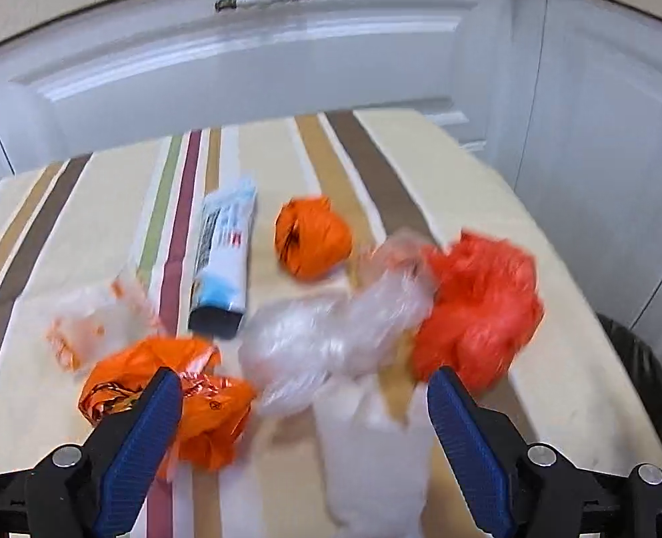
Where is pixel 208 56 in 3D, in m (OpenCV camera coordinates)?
(-0.151, -0.269, 0.453)

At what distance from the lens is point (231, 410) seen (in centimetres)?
13.0

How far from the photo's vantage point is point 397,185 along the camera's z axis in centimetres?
30.0

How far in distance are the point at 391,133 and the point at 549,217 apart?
43.0 centimetres

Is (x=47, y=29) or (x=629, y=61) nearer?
(x=47, y=29)

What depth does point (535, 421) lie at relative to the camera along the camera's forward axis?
161mm

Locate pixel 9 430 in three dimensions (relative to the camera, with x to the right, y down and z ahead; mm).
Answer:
(-170, 87, 156)

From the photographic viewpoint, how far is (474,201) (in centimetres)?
28.3

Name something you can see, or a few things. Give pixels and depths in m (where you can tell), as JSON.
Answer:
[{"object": "red-orange plastic bag", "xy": [479, 312], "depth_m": 0.160}, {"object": "clear plastic bag", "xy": [333, 332]}, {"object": "orange ball", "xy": [313, 235], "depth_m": 0.207}, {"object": "orange foil wrapper", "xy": [215, 411], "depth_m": 0.125}, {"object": "blue-and-white tube", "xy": [223, 259], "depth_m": 0.206}, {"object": "white bag", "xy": [373, 472]}]

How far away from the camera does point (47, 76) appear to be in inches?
15.19

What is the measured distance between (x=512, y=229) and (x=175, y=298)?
0.717 feet

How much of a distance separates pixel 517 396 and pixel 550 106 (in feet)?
1.875

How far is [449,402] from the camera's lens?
9.7cm

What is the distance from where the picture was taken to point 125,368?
0.142 m

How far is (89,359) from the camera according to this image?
0.589ft

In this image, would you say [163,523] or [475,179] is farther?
[475,179]

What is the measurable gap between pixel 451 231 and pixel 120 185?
0.277 m

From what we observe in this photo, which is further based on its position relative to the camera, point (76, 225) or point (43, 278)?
point (76, 225)
